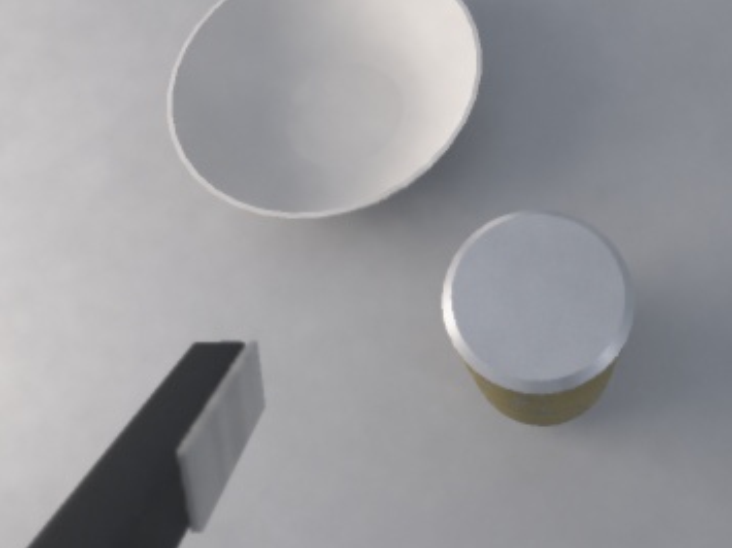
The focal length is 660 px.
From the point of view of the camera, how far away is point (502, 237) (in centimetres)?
25.4

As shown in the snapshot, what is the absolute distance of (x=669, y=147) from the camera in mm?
361

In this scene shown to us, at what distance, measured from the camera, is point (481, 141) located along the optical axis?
39.5cm

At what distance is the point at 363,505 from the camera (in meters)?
0.343

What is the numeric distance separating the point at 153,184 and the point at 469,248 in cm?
26.1

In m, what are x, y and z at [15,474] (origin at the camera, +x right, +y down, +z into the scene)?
(-0.185, 0.107, 0.400)

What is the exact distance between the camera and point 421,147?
0.390 meters

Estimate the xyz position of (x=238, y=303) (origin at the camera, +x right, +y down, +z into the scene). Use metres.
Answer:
(-0.071, 0.016, 0.400)

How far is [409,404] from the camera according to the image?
1.160ft

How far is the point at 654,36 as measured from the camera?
0.388 metres

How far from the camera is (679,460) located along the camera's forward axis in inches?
12.11
